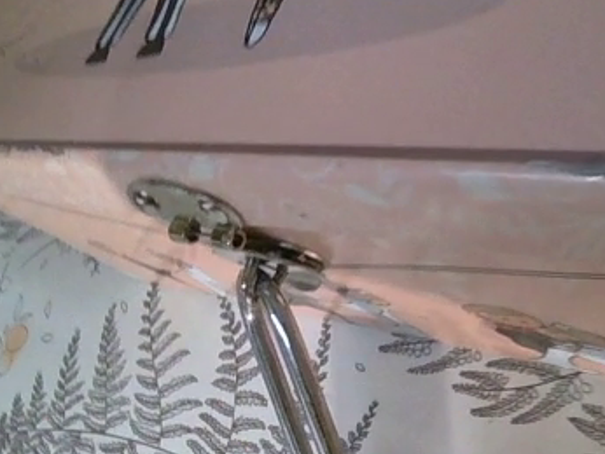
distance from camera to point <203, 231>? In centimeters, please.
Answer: 11.1 cm.
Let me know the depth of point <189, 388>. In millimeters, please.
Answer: 194 mm.
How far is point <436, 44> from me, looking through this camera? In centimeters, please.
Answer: 7.7 cm.
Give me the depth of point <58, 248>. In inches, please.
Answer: 10.5 in.
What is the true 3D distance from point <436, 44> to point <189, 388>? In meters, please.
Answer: 0.143 m.
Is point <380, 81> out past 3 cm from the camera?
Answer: Yes.
